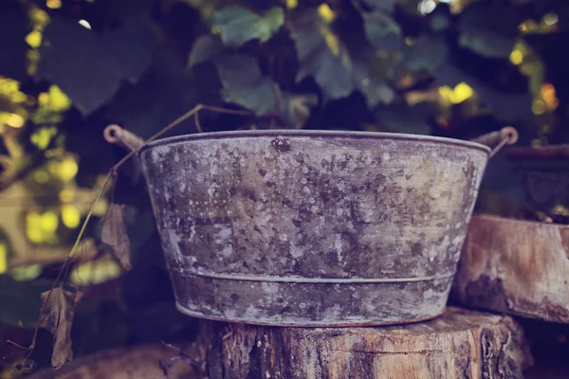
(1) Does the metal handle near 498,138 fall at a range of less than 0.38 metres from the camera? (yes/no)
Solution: No
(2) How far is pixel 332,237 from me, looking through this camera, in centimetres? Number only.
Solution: 56.3
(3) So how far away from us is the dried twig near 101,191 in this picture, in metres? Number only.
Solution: 0.616
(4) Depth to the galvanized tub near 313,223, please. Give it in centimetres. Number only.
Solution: 56.1
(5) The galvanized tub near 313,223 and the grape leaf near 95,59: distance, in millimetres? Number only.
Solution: 316
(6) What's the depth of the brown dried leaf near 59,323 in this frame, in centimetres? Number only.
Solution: 59.5
